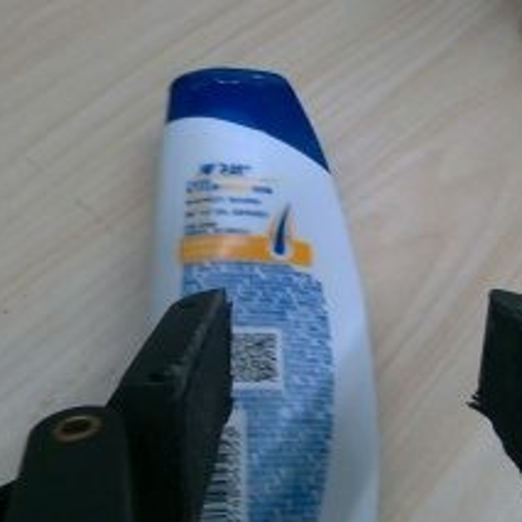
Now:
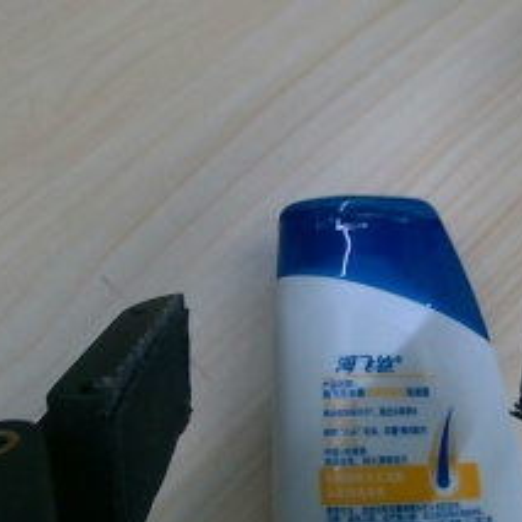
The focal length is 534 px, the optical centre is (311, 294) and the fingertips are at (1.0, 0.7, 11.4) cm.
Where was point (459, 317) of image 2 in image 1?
[302, 149]
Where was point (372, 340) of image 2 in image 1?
[228, 155]
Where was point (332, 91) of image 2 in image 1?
[229, 34]
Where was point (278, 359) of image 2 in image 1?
[156, 179]
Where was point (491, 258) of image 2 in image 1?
[352, 148]
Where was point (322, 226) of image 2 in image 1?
[198, 86]
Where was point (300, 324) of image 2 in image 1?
[175, 149]
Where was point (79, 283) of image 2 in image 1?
[7, 162]
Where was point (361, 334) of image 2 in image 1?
[219, 151]
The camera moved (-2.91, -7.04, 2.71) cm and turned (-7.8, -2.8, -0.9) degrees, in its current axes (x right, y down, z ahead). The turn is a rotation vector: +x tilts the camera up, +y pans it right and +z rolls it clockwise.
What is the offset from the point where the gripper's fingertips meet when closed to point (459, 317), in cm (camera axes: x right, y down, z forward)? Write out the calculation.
Match in image 1: (302, 149)
Lens distortion: small
Without the rotation = (302, 149) rotated by (7.8, 2.8, 0.9) degrees = (331, 67)
Parallax in y = 67 - 317 = -250 px
Pixels from centre = 67 - 294 = -227 px
Depth = (focal length * move down - pixels from centre * move ahead) / parallax = (534 * (-7.04) - (-227) * 2.71) / (-250) = (-3759.36 - (-615.17)) / (-250) = -3144.19 / (-250) = 12.6 cm
Right of the camera = (x - centre x) * depth / focal length = (459 - 311) * 12.6 / 534 = 3.5 cm
Down from the camera = (y - centre y) * depth / focal length = (317 - 294) * 12.6 / 534 = 0.5 cm
Offset = (right, down, depth) - fingertips = (3.5, 0.5, 12.6) - (1.0, 0.7, 11.4) = (2.5, -0.2, 1.2) cm
Between the fingers? maybe
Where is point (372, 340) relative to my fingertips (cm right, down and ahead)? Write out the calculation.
Match in image 1: (228, 155)
Lens distortion: small
Without the rotation = (228, 155) rotated by (7.8, 2.8, 0.9) degrees = (254, 74)
Parallax in y = 74 - 340 = -266 px
Pixels from centre = 74 - 294 = -220 px
Depth = (focal length * move down - pixels from centre * move ahead) / parallax = (534 * (-7.04) - (-220) * 2.71) / (-266) = (-3759.36 - (-596.2)) / (-266) = -3163.16 / (-266) = 11.9 cm
Right of the camera = (x - centre x) * depth / focal length = (372 - 311) * 11.9 / 534 = 1.4 cm
Down from the camera = (y - centre y) * depth / focal length = (340 - 294) * 11.9 / 534 = 1.0 cm
Offset = (right, down, depth) - fingertips = (1.4, 1.0, 11.9) - (1.0, 0.7, 11.4) = (0.4, 0.3, 0.5) cm
Between the fingers? yes
